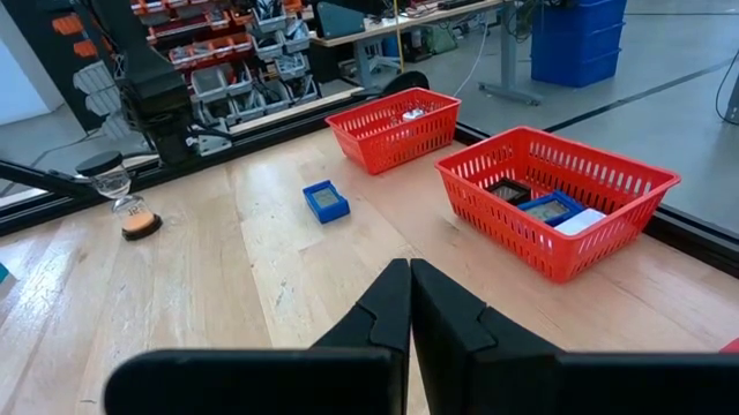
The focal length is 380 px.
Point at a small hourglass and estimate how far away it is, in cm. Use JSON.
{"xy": [122, 196], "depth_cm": 44.0}
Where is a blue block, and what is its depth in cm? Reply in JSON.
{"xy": [326, 201], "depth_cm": 41.7}
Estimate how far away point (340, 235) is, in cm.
38.0
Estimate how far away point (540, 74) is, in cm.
296.4
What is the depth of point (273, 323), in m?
0.297
